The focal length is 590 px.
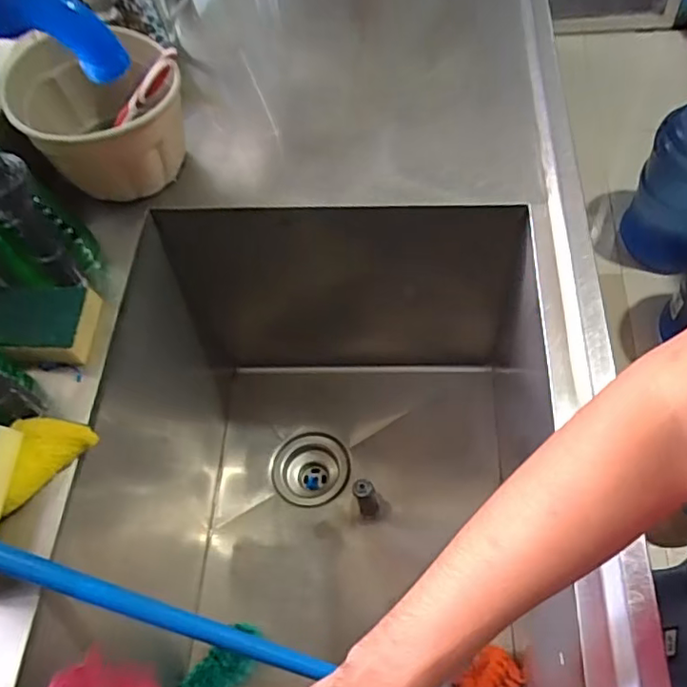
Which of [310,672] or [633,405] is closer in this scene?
[633,405]

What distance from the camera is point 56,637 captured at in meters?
0.494

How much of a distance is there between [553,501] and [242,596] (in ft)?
2.008

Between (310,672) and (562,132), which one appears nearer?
(310,672)

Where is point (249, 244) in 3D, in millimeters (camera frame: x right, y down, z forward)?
(-110, -117, 741)

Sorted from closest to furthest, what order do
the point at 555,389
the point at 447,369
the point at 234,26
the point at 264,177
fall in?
the point at 555,389 < the point at 264,177 < the point at 447,369 < the point at 234,26

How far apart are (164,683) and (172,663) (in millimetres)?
24

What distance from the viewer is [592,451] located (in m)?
0.272

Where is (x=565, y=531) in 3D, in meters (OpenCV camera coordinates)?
(0.109, 0.092, 0.276)

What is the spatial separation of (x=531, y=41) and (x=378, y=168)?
0.302 meters

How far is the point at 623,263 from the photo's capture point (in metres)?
1.624

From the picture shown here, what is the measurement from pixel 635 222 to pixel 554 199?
94.2 centimetres

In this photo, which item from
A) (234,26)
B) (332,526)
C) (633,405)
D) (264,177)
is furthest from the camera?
(234,26)

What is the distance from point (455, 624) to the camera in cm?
30.1

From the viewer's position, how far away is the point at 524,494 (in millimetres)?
293

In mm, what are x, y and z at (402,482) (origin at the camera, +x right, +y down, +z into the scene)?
(87, 206, 854)

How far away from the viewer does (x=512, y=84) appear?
84.5 centimetres

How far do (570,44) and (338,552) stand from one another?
1.923 meters

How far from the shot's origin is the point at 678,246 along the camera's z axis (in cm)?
147.2

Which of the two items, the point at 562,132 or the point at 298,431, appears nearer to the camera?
the point at 562,132

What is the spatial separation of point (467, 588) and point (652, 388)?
0.458ft

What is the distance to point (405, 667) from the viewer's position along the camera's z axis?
31.0 cm

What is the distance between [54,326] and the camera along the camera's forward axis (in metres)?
0.591
